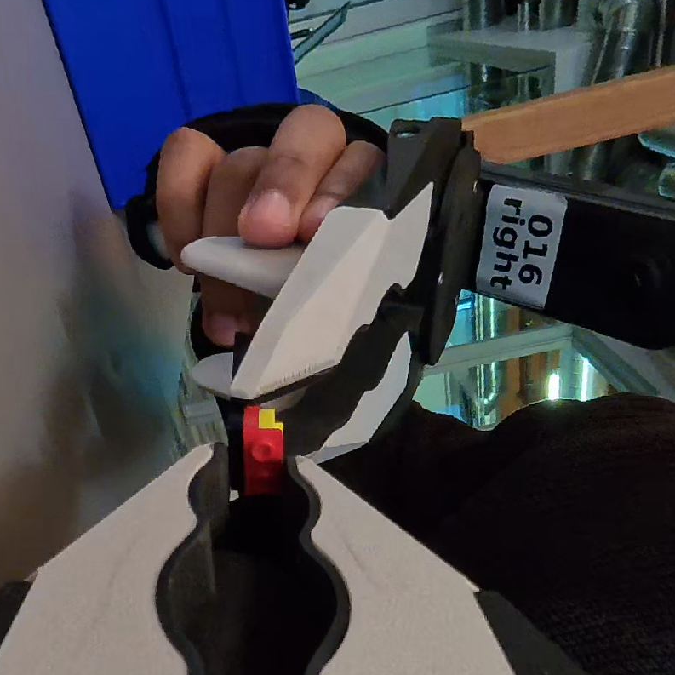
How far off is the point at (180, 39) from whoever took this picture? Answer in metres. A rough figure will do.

0.34m

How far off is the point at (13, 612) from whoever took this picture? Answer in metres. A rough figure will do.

0.08m

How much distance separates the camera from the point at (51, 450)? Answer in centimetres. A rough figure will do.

20cm

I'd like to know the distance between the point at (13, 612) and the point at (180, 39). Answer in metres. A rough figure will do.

0.31m

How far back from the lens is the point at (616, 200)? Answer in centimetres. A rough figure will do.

25cm

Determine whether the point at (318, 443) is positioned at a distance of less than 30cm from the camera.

yes

